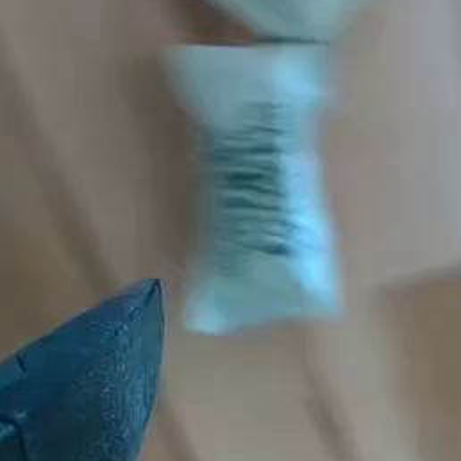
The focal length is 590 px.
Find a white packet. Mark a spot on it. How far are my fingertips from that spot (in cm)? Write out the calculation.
Where the fingertips would meet: pixel (336, 303), depth ≈ 10.9 cm
White packet: pixel (254, 90), depth ≈ 12.0 cm
Ahead = object depth − fingertip depth = 12.0 − 10.9 = 1.1 cm
Right of the fingertips ≈ -1.6 cm
Down from the fingertips ≈ -4.2 cm
Straight-line distance = √(ahead² + right² + down²) = √(1.1² + (-1.6)² + (-4.2)²) = 4.6 cm
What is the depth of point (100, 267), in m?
0.13
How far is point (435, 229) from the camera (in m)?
0.13
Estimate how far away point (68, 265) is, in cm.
13.1
